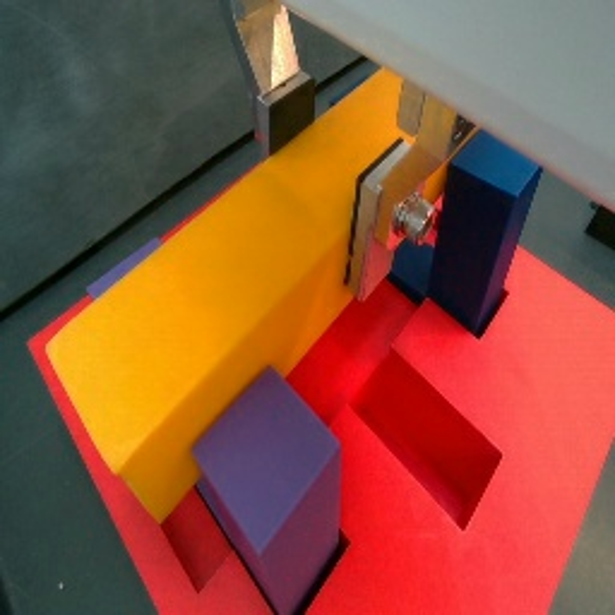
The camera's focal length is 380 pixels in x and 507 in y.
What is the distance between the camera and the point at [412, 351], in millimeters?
It's roughly 190 millimeters from the lens.
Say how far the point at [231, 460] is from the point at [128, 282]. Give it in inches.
Close to 2 inches.
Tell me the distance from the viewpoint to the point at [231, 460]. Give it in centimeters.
Maybe 10 centimeters.
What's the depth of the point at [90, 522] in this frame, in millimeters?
Depth: 204 millimeters.
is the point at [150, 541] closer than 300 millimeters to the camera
yes
